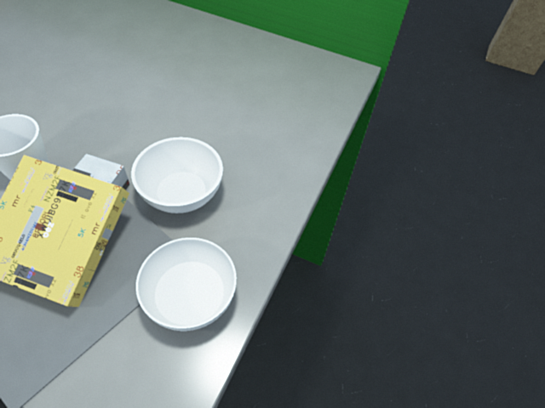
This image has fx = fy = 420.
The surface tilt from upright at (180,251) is 23°.
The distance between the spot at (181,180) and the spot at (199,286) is 185 mm.
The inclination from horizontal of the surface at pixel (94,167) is 0°.
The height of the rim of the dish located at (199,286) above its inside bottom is 37 mm.
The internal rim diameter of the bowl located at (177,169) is 122 mm.
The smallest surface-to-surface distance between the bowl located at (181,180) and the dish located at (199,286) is 46 mm.
